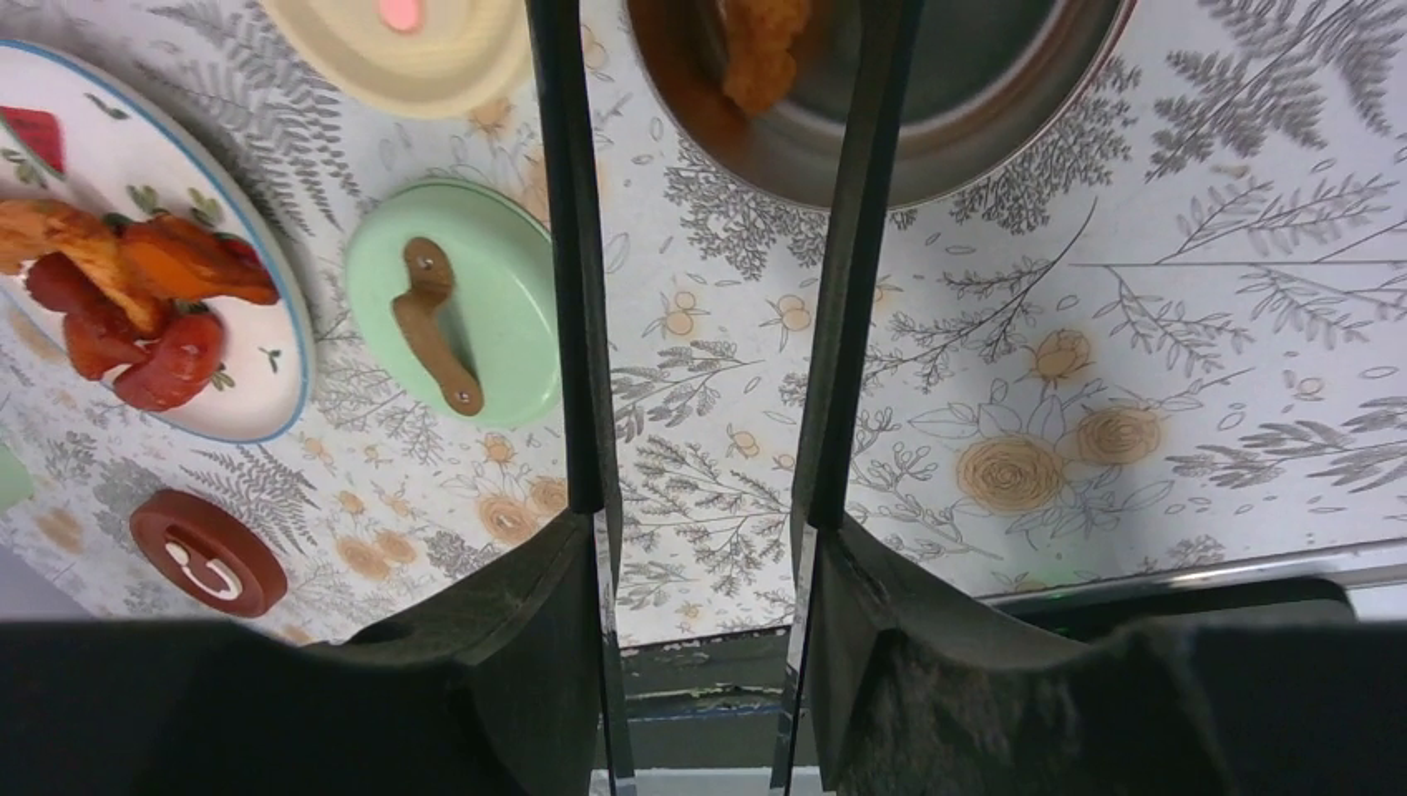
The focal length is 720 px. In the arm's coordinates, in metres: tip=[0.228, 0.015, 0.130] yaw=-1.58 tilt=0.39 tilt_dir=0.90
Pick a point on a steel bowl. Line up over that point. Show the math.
Steel bowl: at (1009, 53)
Spot straight below the gripper: (825, 244)
Offset right in the image: about 0.046 m
Offset up in the image: about 0.065 m
Image right, in the arm's axes = (cos(yaw), sin(yaw)) = (cos(-1.58), sin(-1.58)) = (-0.009, -1.000)
Image up, in the arm's axes = (-sin(yaw), cos(yaw)) = (1.000, -0.009)
Move = offset right * image right + offset up * image up = 0.046 * (-0.009, -1.000) + 0.065 * (1.000, -0.009) = (0.065, -0.047) m
New position = tip + move = (0.228, 0.015) + (0.065, -0.047) = (0.293, -0.032) m
Length of the move = sqrt(0.065^2 + (-0.047)^2) = 0.080 m
Lined up before moving (within 0.02 m)? 0.080 >= 0.02, so no
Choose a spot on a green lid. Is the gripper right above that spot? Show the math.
Green lid: at (495, 315)
Spot straight below the gripper: (825, 244)
Offset right in the image: about -0.123 m
Offset up in the image: about -0.034 m
Image right, in the arm's axes = (cos(yaw), sin(yaw)) = (cos(-1.58), sin(-1.58)) = (-0.009, -1.000)
Image up, in the arm's axes = (-sin(yaw), cos(yaw)) = (1.000, -0.009)
Move = offset right * image right + offset up * image up = -0.123 * (-0.009, -1.000) + (-0.034) * (1.000, -0.009) = (-0.033, 0.123) m
New position = tip + move = (0.228, 0.015) + (-0.033, 0.123) = (0.195, 0.138) m
Length of the move = sqrt((-0.033)^2 + 0.123^2) = 0.127 m
Lined up (within 0.02 m)? 0.127 >= 0.02, so no
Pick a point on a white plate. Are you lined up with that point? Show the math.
White plate: at (105, 156)
Spot straight below the gripper: (825, 244)
Offset right in the image: about -0.324 m
Offset up in the image: about 0.008 m
Image right, in the arm's axes = (cos(yaw), sin(yaw)) = (cos(-1.58), sin(-1.58)) = (-0.009, -1.000)
Image up, in the arm's axes = (-sin(yaw), cos(yaw)) = (1.000, -0.009)
Move = offset right * image right + offset up * image up = -0.324 * (-0.009, -1.000) + 0.008 * (1.000, -0.009) = (0.011, 0.324) m
New position = tip + move = (0.228, 0.015) + (0.011, 0.324) = (0.239, 0.339) m
Length of the move = sqrt(0.011^2 + 0.324^2) = 0.324 m
Lined up (within 0.02 m)? 0.324 >= 0.02, so no
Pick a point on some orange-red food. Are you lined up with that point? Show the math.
Orange-red food: at (158, 385)
Spot straight below the gripper: (825, 244)
Offset right in the image: about -0.328 m
Offset up in the image: about -0.100 m
Image right, in the arm's axes = (cos(yaw), sin(yaw)) = (cos(-1.58), sin(-1.58)) = (-0.009, -1.000)
Image up, in the arm's axes = (-sin(yaw), cos(yaw)) = (1.000, -0.009)
Move = offset right * image right + offset up * image up = -0.328 * (-0.009, -1.000) + (-0.100) * (1.000, -0.009) = (-0.097, 0.329) m
New position = tip + move = (0.228, 0.015) + (-0.097, 0.329) = (0.131, 0.344) m
Length of the move = sqrt((-0.097)^2 + 0.329^2) = 0.343 m
Lined up (within 0.02 m)? 0.343 >= 0.02, so no
